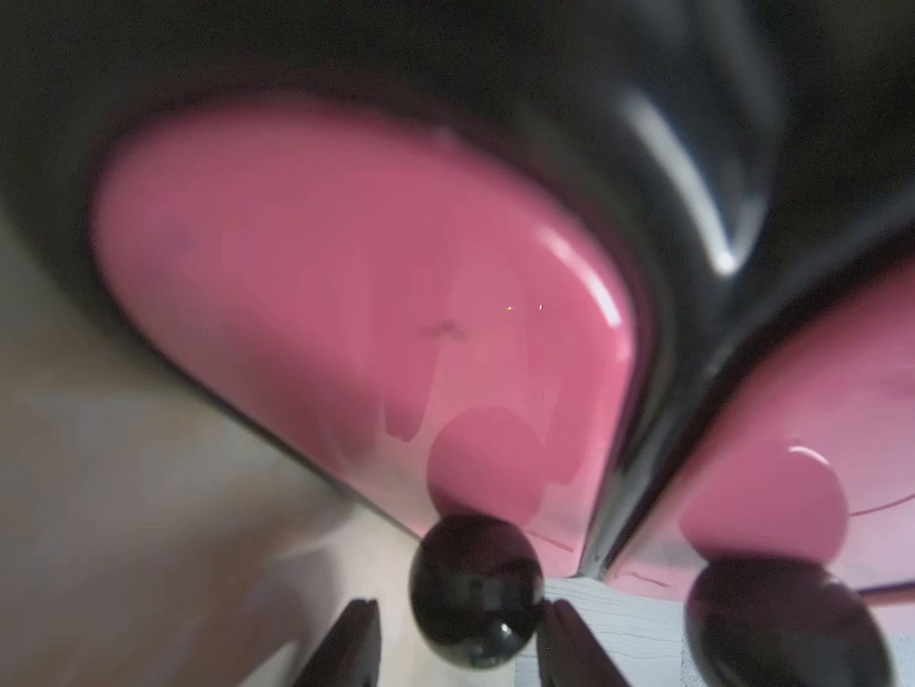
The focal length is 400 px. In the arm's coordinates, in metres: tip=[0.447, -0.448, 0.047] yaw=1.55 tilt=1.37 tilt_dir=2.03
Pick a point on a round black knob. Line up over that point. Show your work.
Round black knob: at (476, 598)
Where the gripper would land: (443, 603)
Error right in the picture ≈ -0.014 m (measured in the arm's xy plane; from this camera angle, the point appears right of the landing spot)
Error up in the picture ≈ 0.010 m
Picture right, in the arm's axes = (cos(yaw), sin(yaw)) = (cos(1.55), sin(1.55)) = (0.021, 1.000)
Picture up, in the arm's axes = (-sin(yaw), cos(yaw)) = (-1.000, 0.021)
Move = error right × picture right + error up × picture up = -0.014 × (0.021, 1.000) + 0.010 × (-1.000, 0.021) = (-0.010, -0.014) m
Goal = tip + move = (0.447, -0.448) + (-0.010, -0.014) = (0.437, -0.462) m
Length of the move = √((-0.010)² + (-0.014)²) = 0.017 m
Lined up already (within 0.02 m)? 0.017 < 0.02, so yes
